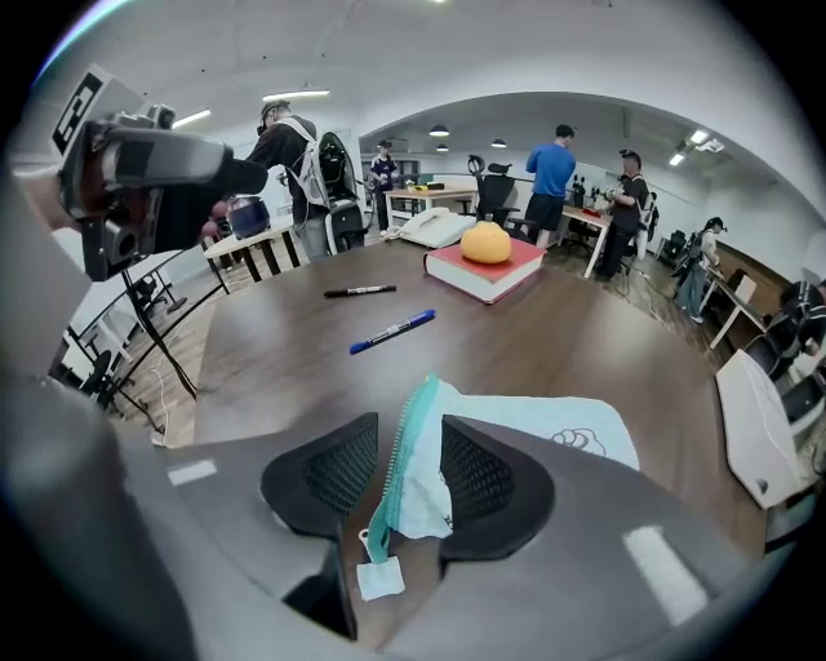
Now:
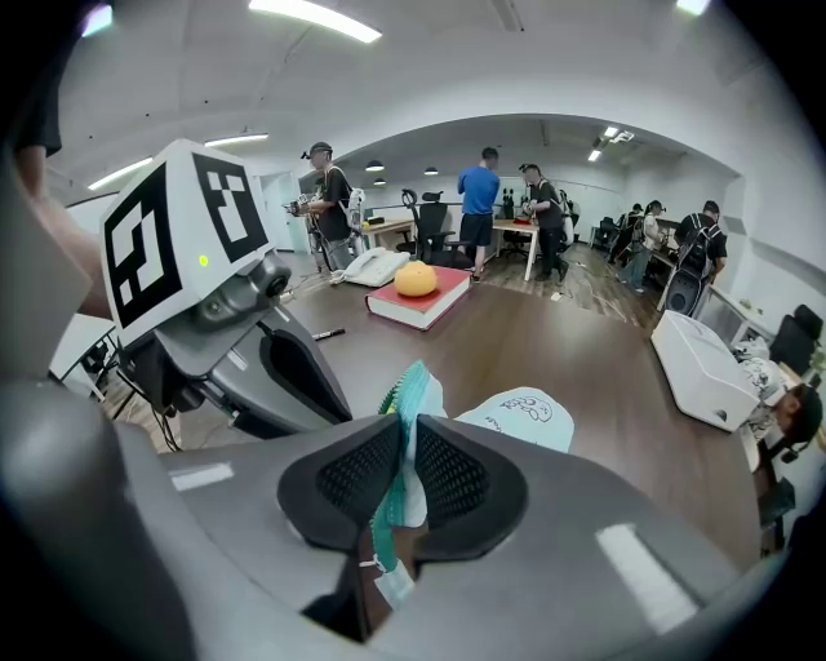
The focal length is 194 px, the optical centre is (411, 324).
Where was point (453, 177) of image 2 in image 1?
[522, 153]
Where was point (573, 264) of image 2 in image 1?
[636, 272]
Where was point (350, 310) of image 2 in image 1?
[404, 268]
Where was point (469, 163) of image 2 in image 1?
[541, 140]
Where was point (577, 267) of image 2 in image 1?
[640, 277]
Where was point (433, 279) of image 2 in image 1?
[507, 246]
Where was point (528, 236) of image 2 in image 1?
[596, 231]
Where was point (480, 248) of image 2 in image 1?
[544, 232]
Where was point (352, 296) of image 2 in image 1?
[408, 254]
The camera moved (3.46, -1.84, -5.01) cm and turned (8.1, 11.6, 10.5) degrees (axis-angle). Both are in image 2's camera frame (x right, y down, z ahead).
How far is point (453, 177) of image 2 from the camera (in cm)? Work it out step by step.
Same point in image 1: (522, 153)
Lens distortion: too large to triangulate
Depth ≈ 408.6 cm
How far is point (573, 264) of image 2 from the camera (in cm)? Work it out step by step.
Same point in image 1: (636, 272)
Lens distortion: too large to triangulate
Depth ≈ 333.2 cm
